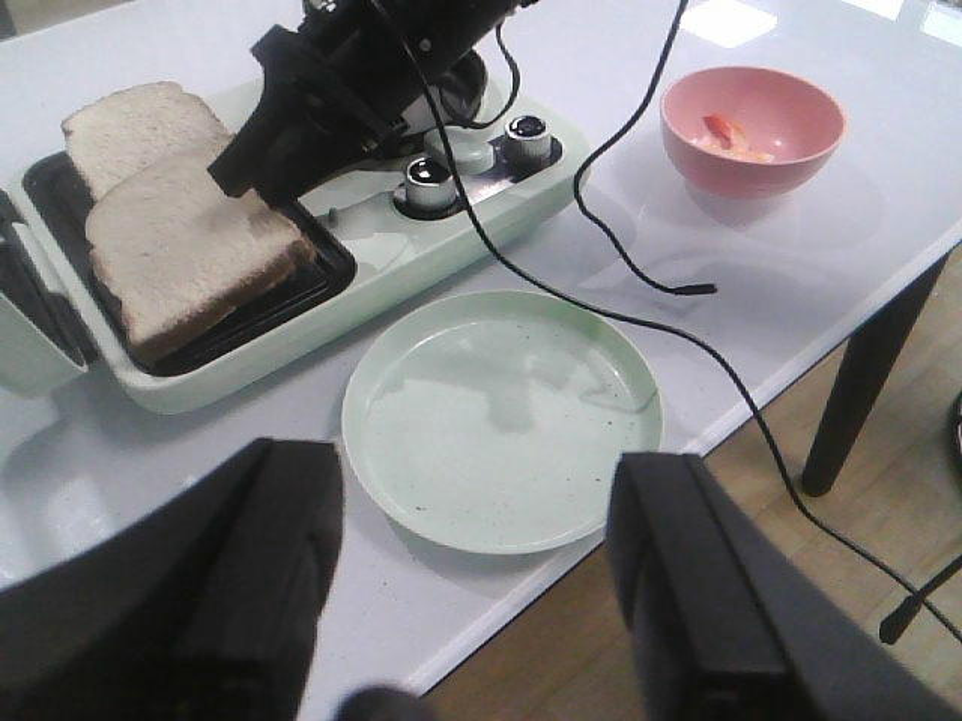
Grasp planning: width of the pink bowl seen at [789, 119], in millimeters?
132 millimeters
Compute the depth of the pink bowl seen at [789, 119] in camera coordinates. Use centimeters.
59.5 centimeters
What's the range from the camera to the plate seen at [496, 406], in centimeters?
44.8 centimeters
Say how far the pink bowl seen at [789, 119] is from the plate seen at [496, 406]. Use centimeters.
35.2 centimeters
